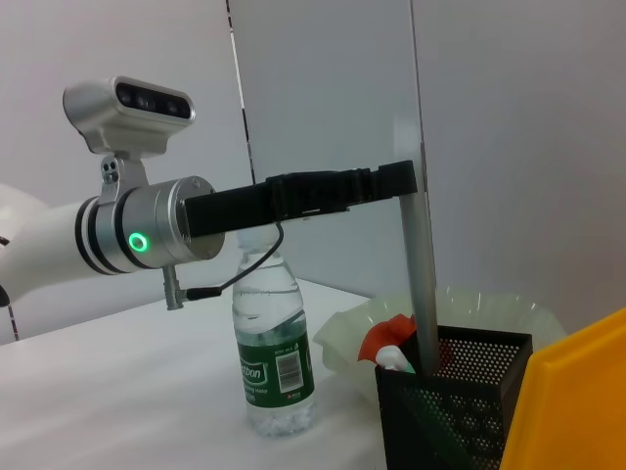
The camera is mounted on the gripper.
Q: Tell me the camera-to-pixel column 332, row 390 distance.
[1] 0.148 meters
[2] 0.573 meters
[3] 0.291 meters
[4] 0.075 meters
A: 2
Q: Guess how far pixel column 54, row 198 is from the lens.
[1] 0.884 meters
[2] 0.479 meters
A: 1
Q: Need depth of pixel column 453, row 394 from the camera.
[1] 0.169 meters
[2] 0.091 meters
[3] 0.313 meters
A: 3
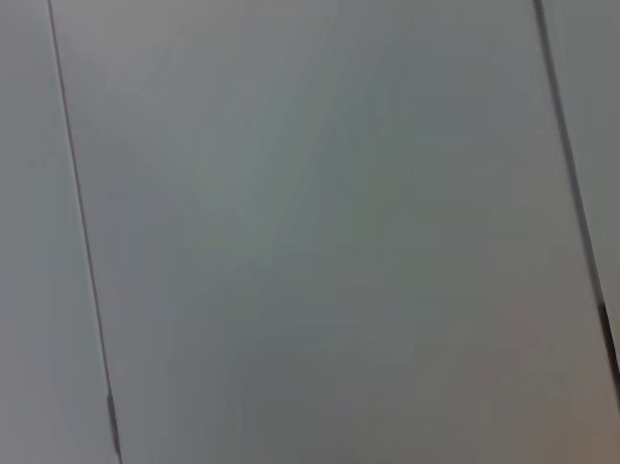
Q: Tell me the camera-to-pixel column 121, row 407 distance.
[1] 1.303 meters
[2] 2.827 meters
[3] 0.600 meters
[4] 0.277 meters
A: 3
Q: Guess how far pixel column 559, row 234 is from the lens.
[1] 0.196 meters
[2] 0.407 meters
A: 2
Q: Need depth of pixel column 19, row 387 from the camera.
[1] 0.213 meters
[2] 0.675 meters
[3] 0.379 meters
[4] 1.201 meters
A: 2
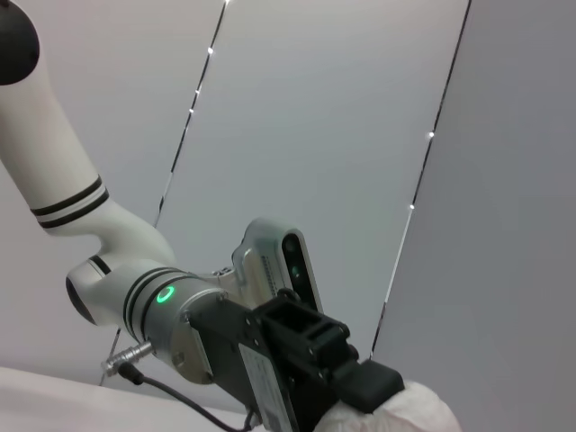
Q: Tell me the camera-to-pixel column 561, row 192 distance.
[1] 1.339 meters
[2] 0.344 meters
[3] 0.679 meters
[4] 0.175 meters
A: 3
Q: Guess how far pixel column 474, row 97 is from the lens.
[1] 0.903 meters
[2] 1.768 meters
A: 1
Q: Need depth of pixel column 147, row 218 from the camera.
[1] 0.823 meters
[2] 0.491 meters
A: 1
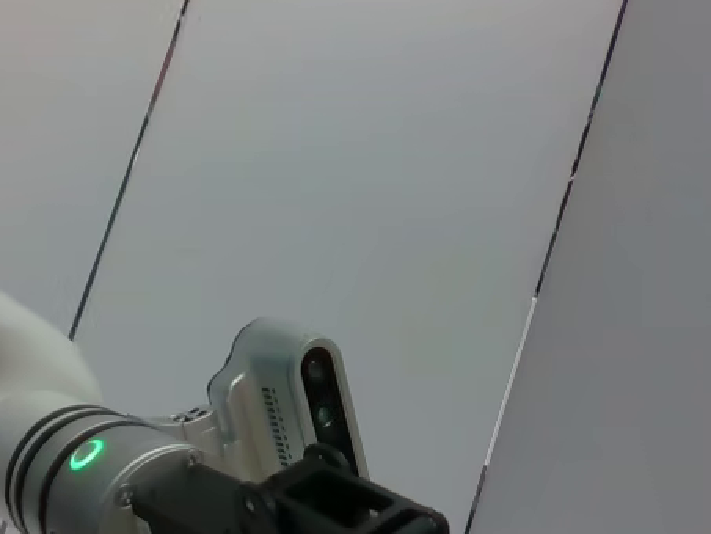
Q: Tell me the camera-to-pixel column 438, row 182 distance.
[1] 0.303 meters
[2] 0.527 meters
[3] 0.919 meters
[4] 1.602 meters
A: 3
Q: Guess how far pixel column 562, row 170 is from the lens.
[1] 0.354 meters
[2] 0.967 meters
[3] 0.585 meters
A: 2
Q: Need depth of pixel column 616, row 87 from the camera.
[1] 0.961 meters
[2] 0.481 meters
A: 1
